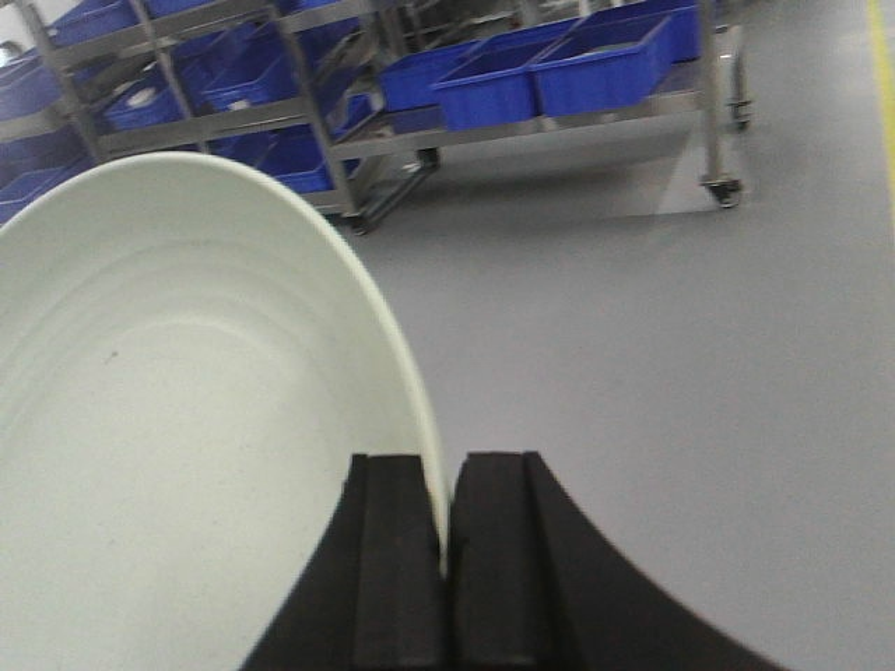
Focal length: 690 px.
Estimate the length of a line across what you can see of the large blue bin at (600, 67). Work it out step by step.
Actual size ≈ 45.2 cm
Edges: (535, 79), (670, 56)
Size in pixels = sqrt((670 - 535)^2 + (79 - 56)^2) = 137 px
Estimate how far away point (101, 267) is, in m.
0.194
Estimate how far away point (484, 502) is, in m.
0.103
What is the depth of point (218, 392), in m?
0.302
